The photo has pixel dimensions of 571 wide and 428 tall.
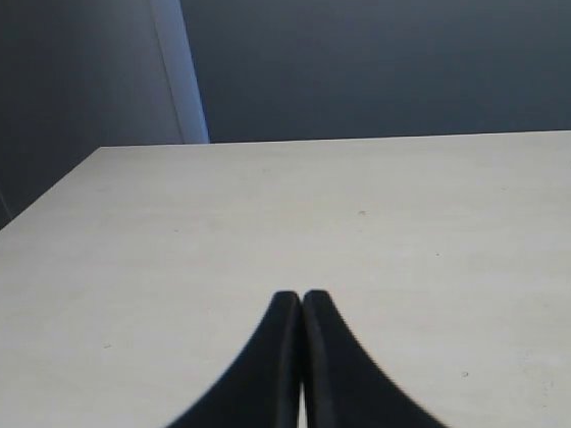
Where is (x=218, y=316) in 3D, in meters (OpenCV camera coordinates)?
(-0.049, 0.076, 0.376)

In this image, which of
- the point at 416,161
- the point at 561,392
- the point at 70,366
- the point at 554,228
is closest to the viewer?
the point at 561,392

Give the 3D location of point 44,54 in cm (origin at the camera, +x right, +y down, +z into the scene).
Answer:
(-40.3, -26.8, 84.7)

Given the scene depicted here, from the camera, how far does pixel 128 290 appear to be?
41.3 centimetres

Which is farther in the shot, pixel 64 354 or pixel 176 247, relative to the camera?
pixel 176 247

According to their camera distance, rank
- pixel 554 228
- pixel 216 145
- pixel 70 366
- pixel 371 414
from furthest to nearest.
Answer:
pixel 216 145, pixel 554 228, pixel 70 366, pixel 371 414

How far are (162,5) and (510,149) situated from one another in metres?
0.553

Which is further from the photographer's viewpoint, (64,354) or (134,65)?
(134,65)

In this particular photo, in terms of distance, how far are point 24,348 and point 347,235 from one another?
0.265 m

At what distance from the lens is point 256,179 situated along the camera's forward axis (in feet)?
1.854

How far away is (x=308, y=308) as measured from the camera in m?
0.105

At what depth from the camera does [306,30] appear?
761mm

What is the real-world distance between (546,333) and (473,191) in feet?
0.635

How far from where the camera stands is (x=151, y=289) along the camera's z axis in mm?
412

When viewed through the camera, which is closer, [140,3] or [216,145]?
[216,145]

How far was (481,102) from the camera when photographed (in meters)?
0.766

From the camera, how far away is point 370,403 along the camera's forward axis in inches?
2.83

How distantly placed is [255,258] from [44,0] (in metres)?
0.634

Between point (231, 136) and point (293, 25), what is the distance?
0.219 m

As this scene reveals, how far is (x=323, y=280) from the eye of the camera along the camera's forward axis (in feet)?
1.308

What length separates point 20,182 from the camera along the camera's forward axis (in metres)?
0.999

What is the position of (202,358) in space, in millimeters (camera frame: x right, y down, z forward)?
(-55, 96, 342)

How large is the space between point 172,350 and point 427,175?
1.054 feet
